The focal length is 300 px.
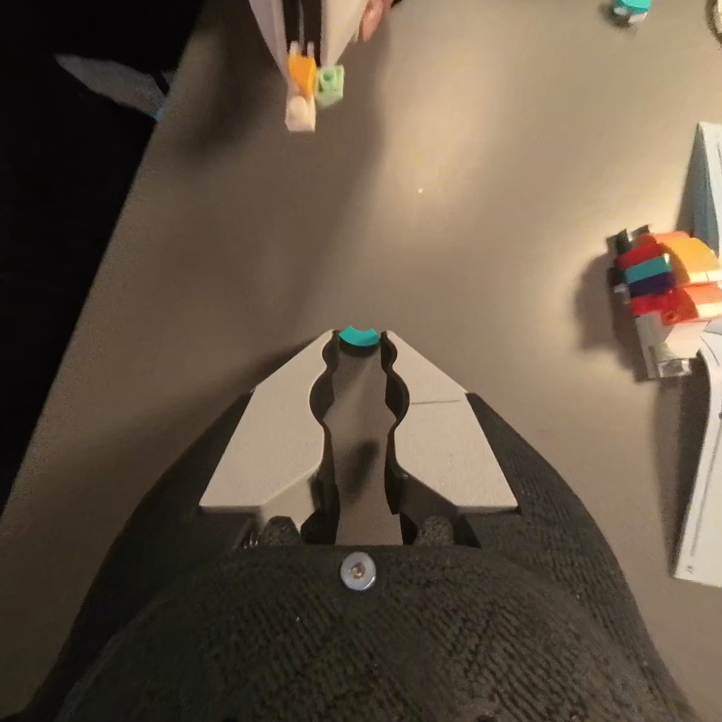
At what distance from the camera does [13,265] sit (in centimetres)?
15.0

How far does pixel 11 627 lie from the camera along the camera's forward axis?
0.137 meters

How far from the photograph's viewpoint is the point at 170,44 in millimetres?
222

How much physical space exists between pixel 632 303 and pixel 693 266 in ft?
0.082

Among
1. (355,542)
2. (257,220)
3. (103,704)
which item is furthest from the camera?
(257,220)

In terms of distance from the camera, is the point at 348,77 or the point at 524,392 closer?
the point at 524,392

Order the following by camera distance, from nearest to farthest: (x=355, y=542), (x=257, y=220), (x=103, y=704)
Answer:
1. (x=103, y=704)
2. (x=355, y=542)
3. (x=257, y=220)

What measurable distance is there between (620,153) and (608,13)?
9.6cm

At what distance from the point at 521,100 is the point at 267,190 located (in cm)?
15.8

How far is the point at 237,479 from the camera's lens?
6.9 centimetres

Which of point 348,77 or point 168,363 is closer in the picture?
point 168,363

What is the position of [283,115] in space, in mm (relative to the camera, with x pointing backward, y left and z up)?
(-176, 45, 143)

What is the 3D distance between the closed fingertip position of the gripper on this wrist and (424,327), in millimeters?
35

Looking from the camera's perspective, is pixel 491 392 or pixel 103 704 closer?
pixel 103 704

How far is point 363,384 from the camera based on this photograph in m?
0.155

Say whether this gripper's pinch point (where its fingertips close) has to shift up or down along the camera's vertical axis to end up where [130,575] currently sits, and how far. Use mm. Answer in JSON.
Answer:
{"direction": "down", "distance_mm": 51}

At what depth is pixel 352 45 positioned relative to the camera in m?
0.182

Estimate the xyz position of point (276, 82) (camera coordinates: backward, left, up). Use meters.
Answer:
(-0.178, 0.050, 0.164)

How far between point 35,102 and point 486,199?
0.808 ft

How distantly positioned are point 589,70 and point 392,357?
0.223 meters

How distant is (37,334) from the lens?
0.165 m

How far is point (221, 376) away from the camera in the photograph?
6.10 inches

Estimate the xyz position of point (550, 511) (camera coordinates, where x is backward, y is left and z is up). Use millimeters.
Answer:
(-62, -39, -31)

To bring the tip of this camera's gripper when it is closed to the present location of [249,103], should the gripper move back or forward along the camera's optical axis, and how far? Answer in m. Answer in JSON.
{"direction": "forward", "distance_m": 0.023}

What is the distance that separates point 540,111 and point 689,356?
0.514ft

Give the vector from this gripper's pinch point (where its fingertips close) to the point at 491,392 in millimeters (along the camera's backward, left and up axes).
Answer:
(-2, -67, -29)

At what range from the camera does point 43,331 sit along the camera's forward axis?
0.167 meters
